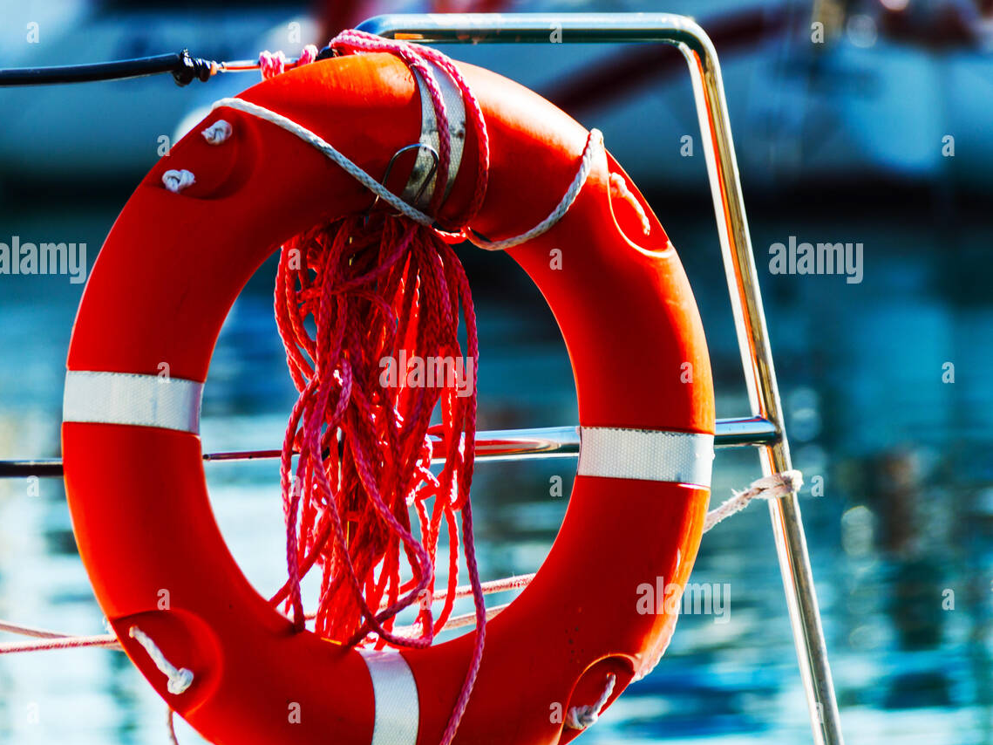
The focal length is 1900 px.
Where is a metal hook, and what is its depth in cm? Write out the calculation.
Position in the image: (425, 179)
Opposite edges: (364, 211), (436, 150)
Apparent span = sqrt((436 - 364)**2 + (211 - 150)**2) = 94 px
Real span ~ 10.1 cm
Depth = focal length * real span / apparent span = 1900 * 10.1 / 94 = 204.1 cm
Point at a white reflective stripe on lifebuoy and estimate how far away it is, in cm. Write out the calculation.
Position in the image: (132, 400)
Opposite edges: (64, 394), (200, 406)
Apparent span = sqrt((200 - 64)**2 + (406 - 394)**2) = 137 px
Real span ~ 14.2 cm
Depth = focal length * real span / apparent span = 1900 * 14.2 / 137 = 196.9 cm
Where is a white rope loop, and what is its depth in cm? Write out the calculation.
Position in the image: (377, 186)
Opposite edges: (203, 135), (642, 213)
Apparent span = sqrt((642 - 203)**2 + (213 - 135)**2) = 446 px
Real span ~ 46.7 cm
Depth = focal length * real span / apparent span = 1900 * 46.7 / 446 = 198.9 cm
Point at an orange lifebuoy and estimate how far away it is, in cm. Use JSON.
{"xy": [165, 468], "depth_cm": 197.7}
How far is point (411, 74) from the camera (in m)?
2.04
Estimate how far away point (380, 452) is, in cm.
216.3
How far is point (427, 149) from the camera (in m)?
2.03
